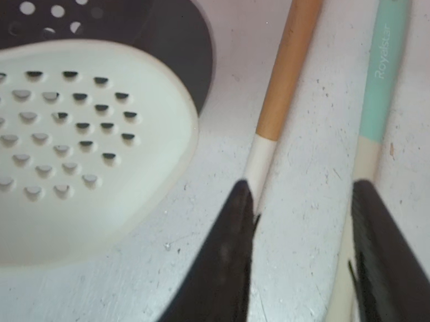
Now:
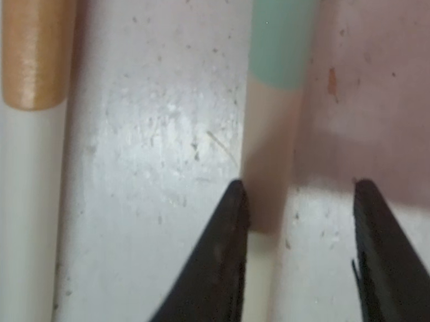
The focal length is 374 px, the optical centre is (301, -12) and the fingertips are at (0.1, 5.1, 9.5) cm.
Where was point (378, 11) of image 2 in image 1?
[412, 119]
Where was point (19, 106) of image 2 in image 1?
[262, 135]
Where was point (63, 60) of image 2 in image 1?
[280, 124]
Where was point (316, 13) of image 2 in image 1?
[386, 115]
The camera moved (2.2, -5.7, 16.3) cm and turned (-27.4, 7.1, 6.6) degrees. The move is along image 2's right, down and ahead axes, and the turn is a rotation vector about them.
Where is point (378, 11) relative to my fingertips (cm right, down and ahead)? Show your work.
In image 1: (412, 119)
Lens distortion: small, but non-square pixels can throw off triangulation
Estimated depth ≈ 10.4 cm
Right of the camera = (x − centre x) × depth ÷ focal length = (378 − 301) × 10.4 ÷ 374 = 2.1 cm
Down from the camera = (y − centre y) × depth ÷ focal length = (11 − (-12)) × 10.4 ÷ 374 = 0.6 cm
Offset = (right, down, depth) − fingertips = (2.1, 0.6, 10.4) − (0.1, 5.1, 9.5) = (2.0, -4.5, 0.9) cm
Between the fingers? no
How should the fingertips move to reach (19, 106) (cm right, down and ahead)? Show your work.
In image 1: (262, 135)
Lens distortion: small
Without the rotation = (262, 135) rotated by (27.4, -7.1, -6.6) degrees = (224, -44)
Disparity in x = 224 − 19 = 205 px
Pixels from centre = 224 − 301 = -77 px
Depth = (focal length × move right − pixels from centre × move ahead) ÷ disparity = (374 × 2.2 − (-77) × 16.3) ÷ 205 = (822.8 − (-1255.1)) ÷ 205 = 2077.9 ÷ 205 = 10.1 cm
Right of the camera ≈ -7.6 cm
Down from the camera ≈ 3.0 cm
Offset = (right, down, depth) − fingertips = (-7.6, 3.0, 10.1) − (0.1, 5.1, 9.5) = (-7.7, -2.1, 0.6) cm
Between the fingers? no
